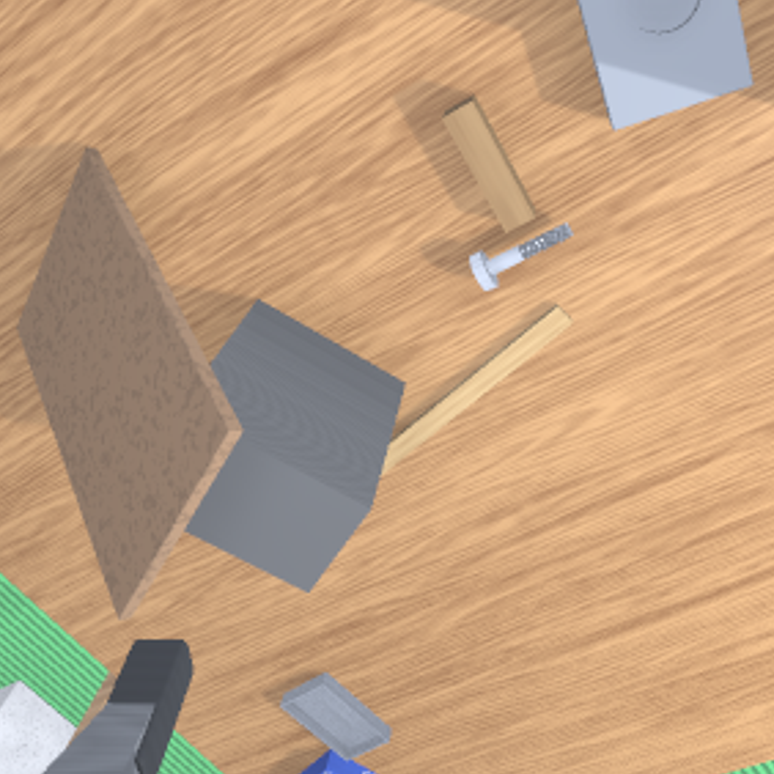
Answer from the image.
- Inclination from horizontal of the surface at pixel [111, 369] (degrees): 47
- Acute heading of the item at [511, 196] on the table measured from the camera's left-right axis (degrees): 58
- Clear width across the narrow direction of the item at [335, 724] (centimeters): 3.9
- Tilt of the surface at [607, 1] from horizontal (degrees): 0
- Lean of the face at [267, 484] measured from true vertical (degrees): 90
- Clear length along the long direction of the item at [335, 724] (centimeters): 6.7
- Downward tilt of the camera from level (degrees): 58
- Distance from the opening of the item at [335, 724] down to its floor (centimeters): 0.9
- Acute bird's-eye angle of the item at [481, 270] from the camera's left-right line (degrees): 32
